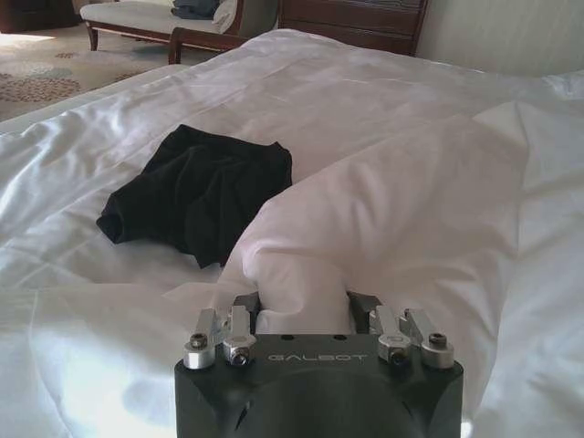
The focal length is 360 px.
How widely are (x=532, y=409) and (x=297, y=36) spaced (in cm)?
153.7

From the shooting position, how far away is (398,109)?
0.90 m

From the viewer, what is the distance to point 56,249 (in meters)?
0.43

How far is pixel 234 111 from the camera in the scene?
0.81 metres

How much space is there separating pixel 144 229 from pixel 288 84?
2.269 feet

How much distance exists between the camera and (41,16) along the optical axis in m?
4.06

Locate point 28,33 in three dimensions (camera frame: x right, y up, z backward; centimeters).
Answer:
(-286.9, 208.8, -393.2)

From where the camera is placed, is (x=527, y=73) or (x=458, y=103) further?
(x=527, y=73)

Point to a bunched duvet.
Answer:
[383, 220]

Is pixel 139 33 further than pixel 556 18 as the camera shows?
Yes

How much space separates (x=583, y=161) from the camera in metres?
0.39

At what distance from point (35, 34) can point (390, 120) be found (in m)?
4.69

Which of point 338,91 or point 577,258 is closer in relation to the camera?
point 577,258

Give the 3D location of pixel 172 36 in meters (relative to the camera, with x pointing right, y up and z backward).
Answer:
(-0.570, 0.923, -1.764)

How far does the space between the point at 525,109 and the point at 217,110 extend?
1.972 feet

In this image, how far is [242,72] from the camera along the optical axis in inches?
41.67

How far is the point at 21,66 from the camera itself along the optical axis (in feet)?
9.87

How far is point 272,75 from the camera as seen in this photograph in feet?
3.41
